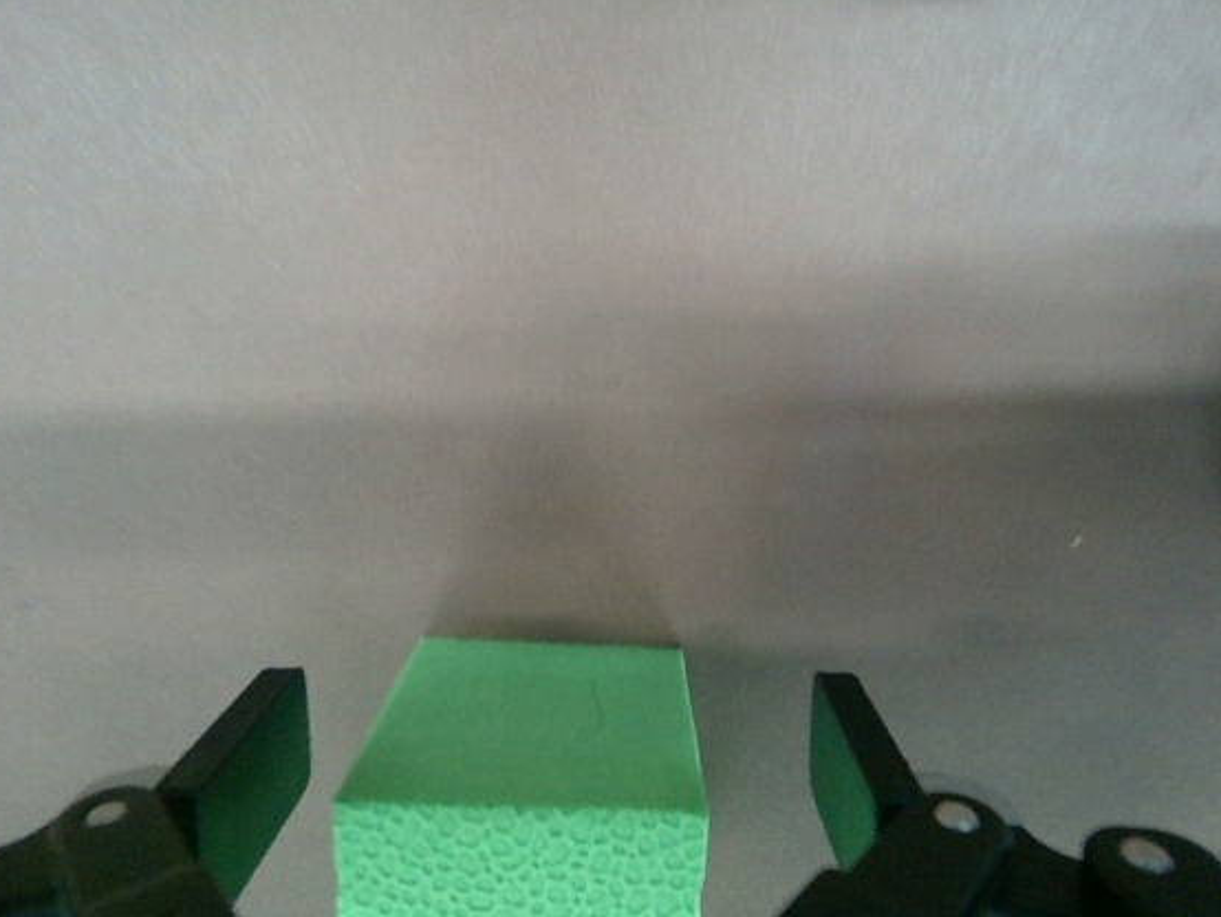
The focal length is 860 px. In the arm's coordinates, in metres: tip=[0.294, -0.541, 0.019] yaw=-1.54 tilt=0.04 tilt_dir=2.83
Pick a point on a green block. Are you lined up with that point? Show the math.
Green block: at (521, 814)
Where the gripper would land: (559, 720)
Offset right in the image ≈ -0.003 m
Offset up in the image ≈ 0.002 m
Image right, in the arm's axes = (cos(yaw), sin(yaw)) = (cos(-1.54), sin(-1.54)) = (0.031, -1.000)
Image up, in the arm's axes = (-sin(yaw), cos(yaw)) = (1.000, 0.031)
Move = offset right × image right + offset up × image up = -0.003 × (0.031, -1.000) + 0.002 × (1.000, 0.031) = (0.002, 0.003) m
New position = tip + move = (0.294, -0.541) + (0.002, 0.003) = (0.296, -0.538) m
Distance to move = √(0.002² + 0.003²) = 0.004 m
Lined up (within 0.02 m)? 0.004 < 0.02, so yes
